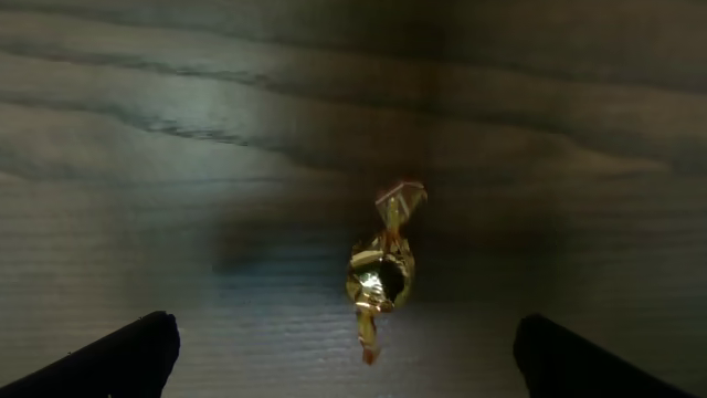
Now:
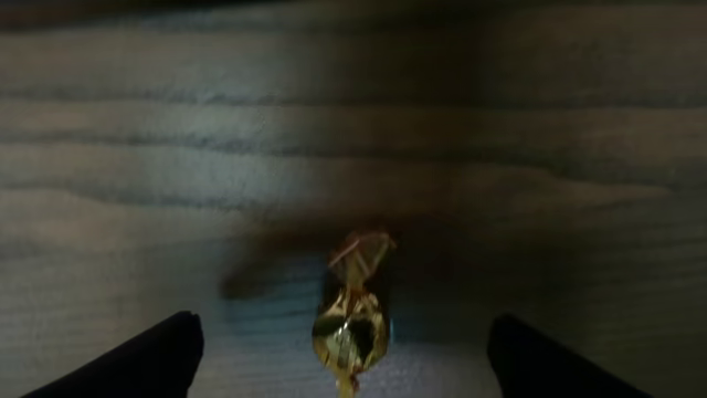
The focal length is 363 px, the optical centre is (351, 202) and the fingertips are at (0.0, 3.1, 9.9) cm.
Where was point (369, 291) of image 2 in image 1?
[402, 236]
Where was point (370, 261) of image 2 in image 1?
[409, 206]
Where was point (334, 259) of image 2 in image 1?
[379, 198]
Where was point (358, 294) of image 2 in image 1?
[393, 237]
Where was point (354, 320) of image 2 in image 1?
[389, 260]
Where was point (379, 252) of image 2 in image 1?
[415, 199]
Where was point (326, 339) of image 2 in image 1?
[359, 276]
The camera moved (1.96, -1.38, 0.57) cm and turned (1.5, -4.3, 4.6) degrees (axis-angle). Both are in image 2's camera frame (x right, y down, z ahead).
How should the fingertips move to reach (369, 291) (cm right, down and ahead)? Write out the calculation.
Match in image 1: (402, 236)
Lens distortion: small
Without the rotation = (402, 236) rotated by (-1.5, 4.3, -4.6) degrees = (433, 241)
Disparity in x = 433 − 369 = 64 px
Pixels from centre = 433 − 351 = 82 px
Depth = (focal length × move right − pixels from centre × move ahead) ÷ disparity = (363 × 1.96 − 82 × 0.57) ÷ 64 = (711.48 − 46.74) ÷ 64 = 664.74 ÷ 64 = 10.4 cm
Right of the camera = (x − centre x) × depth ÷ focal length = (369 − 351) × 10.4 ÷ 363 = 0.5 cm
Down from the camera = (y − centre y) × depth ÷ focal length = (291 − 202) × 10.4 ÷ 363 = 2.5 cm
Offset = (right, down, depth) − fingertips = (0.5, 2.5, 10.4) − (0.0, 3.1, 9.9) = (0.5, -0.6, 0.5) cm
Would the fingertips close on that exact spot? maybe
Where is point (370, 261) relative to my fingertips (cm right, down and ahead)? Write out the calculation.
Match in image 1: (409, 206)
Lens distortion: small
Without the rotation = (409, 206) rotated by (-1.5, 4.3, -4.6) degrees = (438, 210)
Disparity in x = 438 − 370 = 68 px
Pixels from centre = 438 − 351 = 87 px
Depth = (focal length × move right − pixels from centre × move ahead) ÷ disparity = (363 × 1.96 − 87 × 0.57) ÷ 68 = (711.48 − 49.59) ÷ 68 = 661.89 ÷ 68 = 9.7 cm
Right of the camera = (x − centre x) × depth ÷ focal length = (370 − 351) × 9.7 ÷ 363 = 0.5 cm
Down from the camera = (y − centre y) × depth ÷ focal length = (261 − 202) × 9.7 ÷ 363 = 1.6 cm
Offset = (right, down, depth) − fingertips = (0.5, 1.6, 9.7) − (0.0, 3.1, 9.9) = (0.5, -1.5, -0.2) cm
Would the fingertips close on that exact spot? maybe
